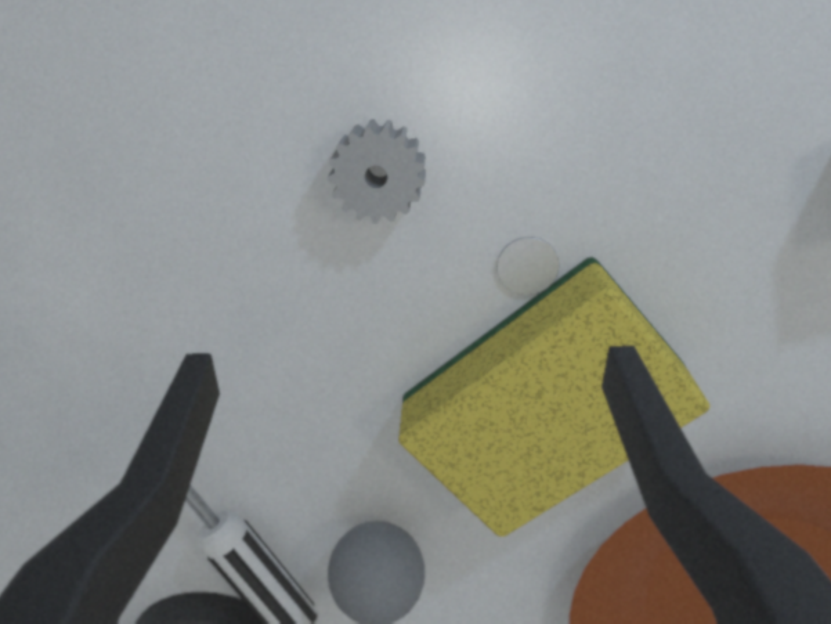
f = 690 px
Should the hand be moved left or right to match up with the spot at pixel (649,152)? right
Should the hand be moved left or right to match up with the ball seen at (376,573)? left
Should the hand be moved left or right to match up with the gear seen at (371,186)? left
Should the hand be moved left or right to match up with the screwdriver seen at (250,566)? left
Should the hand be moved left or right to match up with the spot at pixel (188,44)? left
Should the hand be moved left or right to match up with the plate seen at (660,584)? right
